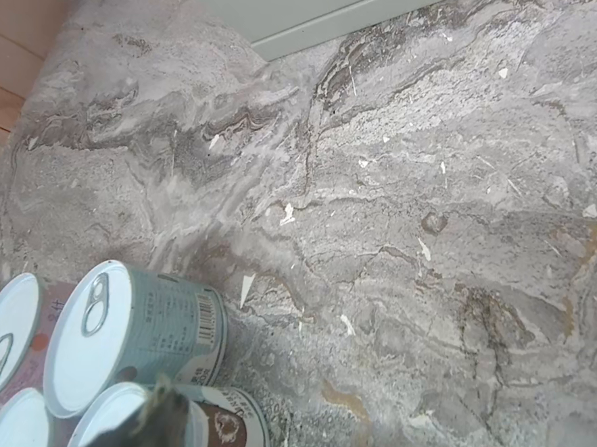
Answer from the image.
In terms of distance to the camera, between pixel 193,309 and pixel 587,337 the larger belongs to pixel 193,309.
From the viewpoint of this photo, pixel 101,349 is 10.7 inches away.
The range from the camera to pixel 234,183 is 13.7 inches.
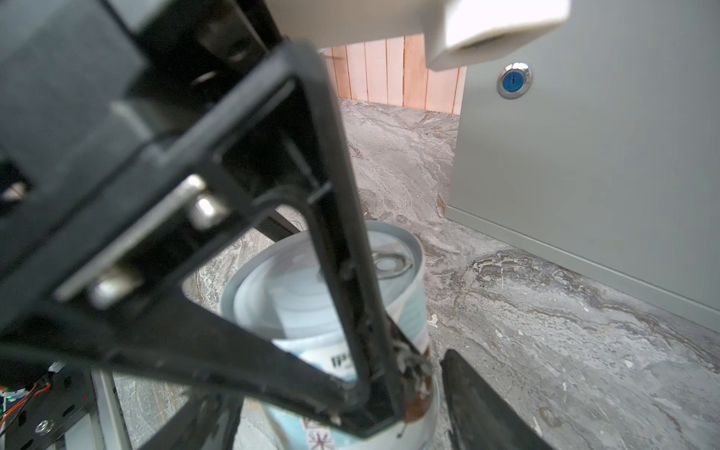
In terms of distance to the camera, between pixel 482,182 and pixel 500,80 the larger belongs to pixel 482,182.
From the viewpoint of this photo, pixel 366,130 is 23.2 inches away.
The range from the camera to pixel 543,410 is 7.8 inches.
